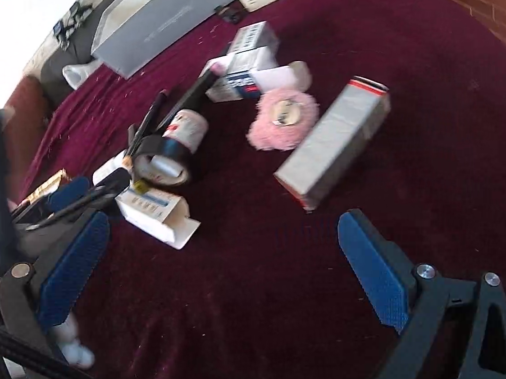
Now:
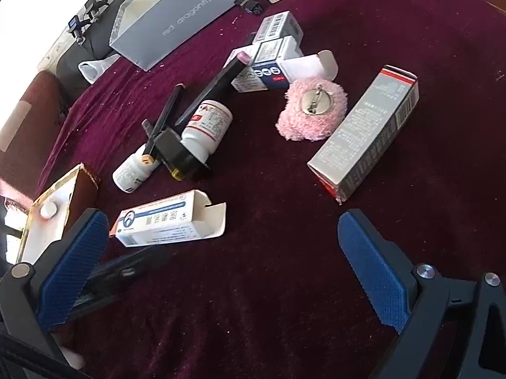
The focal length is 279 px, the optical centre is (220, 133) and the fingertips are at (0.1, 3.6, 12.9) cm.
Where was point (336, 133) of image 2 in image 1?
[305, 143]
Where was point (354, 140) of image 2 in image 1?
[322, 150]
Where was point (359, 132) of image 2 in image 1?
[327, 143]
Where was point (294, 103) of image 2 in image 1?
[265, 114]
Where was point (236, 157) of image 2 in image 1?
[210, 166]
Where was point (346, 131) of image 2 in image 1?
[315, 142]
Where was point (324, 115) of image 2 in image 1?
[295, 126]
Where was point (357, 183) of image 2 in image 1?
[324, 192]
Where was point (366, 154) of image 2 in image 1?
[334, 164]
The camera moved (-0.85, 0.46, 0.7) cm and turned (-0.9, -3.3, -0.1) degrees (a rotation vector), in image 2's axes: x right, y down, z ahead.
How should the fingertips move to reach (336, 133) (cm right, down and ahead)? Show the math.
Match in image 1: (305, 143)
Lens distortion: too large to triangulate
Estimated depth ≈ 16.7 cm
Right of the camera ≈ 7.4 cm
Down from the camera ≈ 0.0 cm
Offset = (right, down, depth) - fingertips = (7.4, 0.0, 16.7) - (0.1, 3.6, 12.9) = (7.3, -3.6, 3.8) cm
If I closed now, would that point be between the fingertips? no
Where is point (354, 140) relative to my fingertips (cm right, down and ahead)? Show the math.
Match in image 1: (322, 150)
Lens distortion: too large to triangulate
Estimated depth ≈ 15.5 cm
Right of the camera ≈ 8.1 cm
Down from the camera ≈ 0.4 cm
Offset = (right, down, depth) - fingertips = (8.1, 0.4, 15.5) - (0.1, 3.6, 12.9) = (8.0, -3.2, 2.6) cm
If I closed now, would that point be between the fingertips? no
